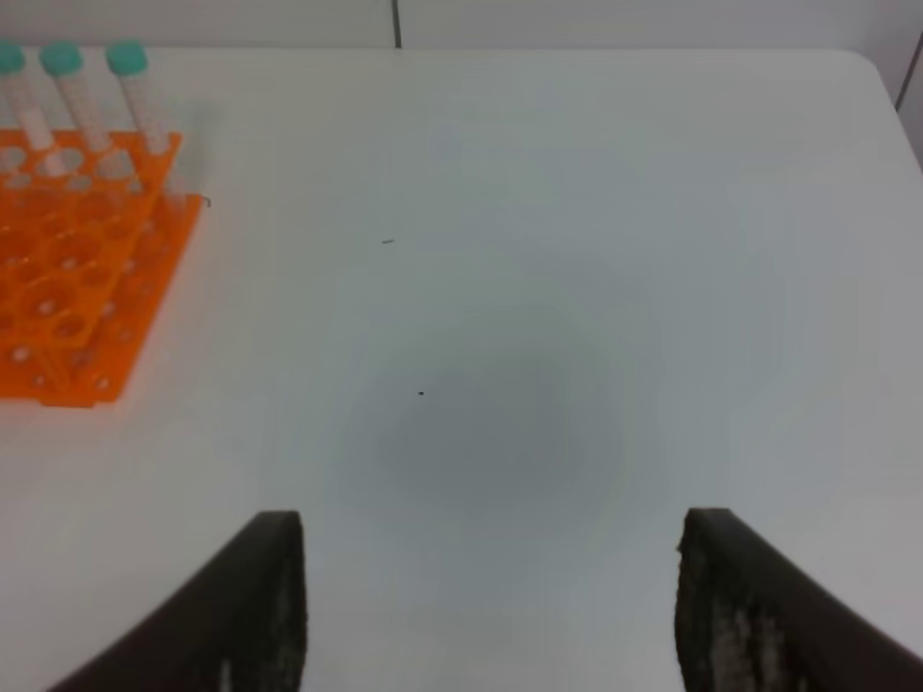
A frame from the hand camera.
the teal-green cap at (126, 56) along-axis offset from the jaw tips (cm)	40.4
the test tube rack at (91, 244) along-axis offset from the jaw tips (cm)	35.2
the test tube rack at (91, 244) lateral position vs fingertips (cm; use signs: + is left)	18.5
hand lateral shift for the teal-green cap at (126, 56) (cm; use signs: + is left)	17.1
hand-cam up/down offset from the tool axis to the teal-green cap at (126, 56) (cm; use signs: + is down)	-3.4
